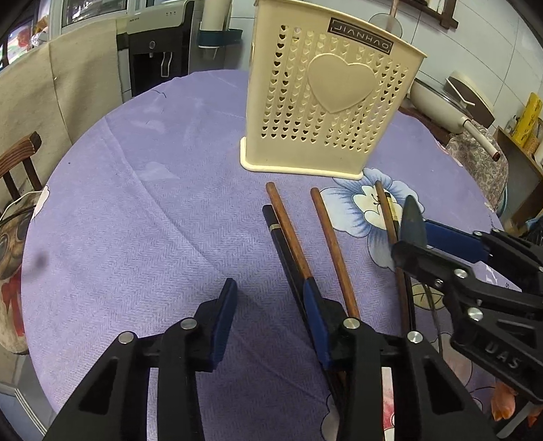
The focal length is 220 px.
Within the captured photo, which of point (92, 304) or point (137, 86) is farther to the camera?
point (137, 86)

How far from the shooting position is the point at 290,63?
123 mm

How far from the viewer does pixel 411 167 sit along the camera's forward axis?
27.2 centimetres

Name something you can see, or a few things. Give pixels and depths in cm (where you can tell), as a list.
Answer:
- pot (445,106)
- spoon (412,221): 11.9 cm
- chopsticks (289,237): 15.4 cm

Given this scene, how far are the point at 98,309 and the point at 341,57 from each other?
239 millimetres

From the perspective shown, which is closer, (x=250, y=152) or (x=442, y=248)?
(x=442, y=248)

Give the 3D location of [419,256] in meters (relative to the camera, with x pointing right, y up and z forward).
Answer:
(0.082, -0.019, 0.099)

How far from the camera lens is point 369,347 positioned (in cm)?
6.1

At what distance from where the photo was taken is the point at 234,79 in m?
0.38

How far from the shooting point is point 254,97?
147 millimetres

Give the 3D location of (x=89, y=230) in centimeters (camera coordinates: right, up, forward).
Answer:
(-14.8, -0.7, 13.1)

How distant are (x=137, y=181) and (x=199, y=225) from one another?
8.3cm

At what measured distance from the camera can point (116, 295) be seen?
10.8 centimetres

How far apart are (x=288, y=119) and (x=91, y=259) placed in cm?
18.9

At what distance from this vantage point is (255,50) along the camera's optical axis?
0.387 feet

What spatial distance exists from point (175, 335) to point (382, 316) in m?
0.13

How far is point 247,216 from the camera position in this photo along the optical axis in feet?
0.54
